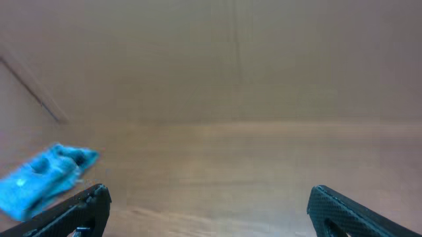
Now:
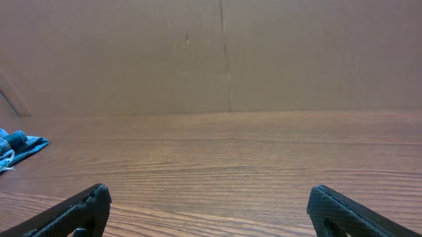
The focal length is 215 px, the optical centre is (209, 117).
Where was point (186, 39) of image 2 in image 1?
[204, 64]
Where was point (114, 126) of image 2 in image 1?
[146, 136]
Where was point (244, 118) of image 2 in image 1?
[256, 128]
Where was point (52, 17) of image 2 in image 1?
[83, 47]
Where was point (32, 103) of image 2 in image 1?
[70, 114]
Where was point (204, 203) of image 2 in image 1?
[232, 212]
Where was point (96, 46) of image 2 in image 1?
[124, 70]
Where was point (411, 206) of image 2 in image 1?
[376, 213]
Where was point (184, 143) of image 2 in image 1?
[209, 155]
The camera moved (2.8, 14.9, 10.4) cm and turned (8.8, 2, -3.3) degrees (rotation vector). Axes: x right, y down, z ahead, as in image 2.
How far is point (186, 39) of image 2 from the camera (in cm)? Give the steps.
Match in image 1: (204, 64)
Lens distortion: small
Without the rotation = (204, 64) rotated by (-8.8, -2, 3.3) degrees = (199, 98)
Disparity in y = 98 - 39 = 59 px
Pixels from centre = 98 - 117 = -19 px
Depth = (focal length * move down - pixels from centre * move ahead) / disparity = (215 * 14.9 - (-19) * 10.4) / 59 = (3203.5 - (-197.6)) / 59 = 3401.1 / 59 = 57.6 cm
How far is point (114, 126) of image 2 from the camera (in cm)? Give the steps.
Match in image 1: (146, 136)
Lens distortion: small
Without the rotation = (146, 136) rotated by (-8.8, -2, 3.3) degrees = (134, 166)
Disparity in y = 166 - 126 = 40 px
Pixels from centre = 166 - 117 = 49 px
Depth = (focal length * move down - pixels from centre * move ahead) / disparity = (215 * 14.9 - 49 * 10.4) / 40 = (3203.5 - 509.6) / 40 = 2693.9 / 40 = 67.3 cm
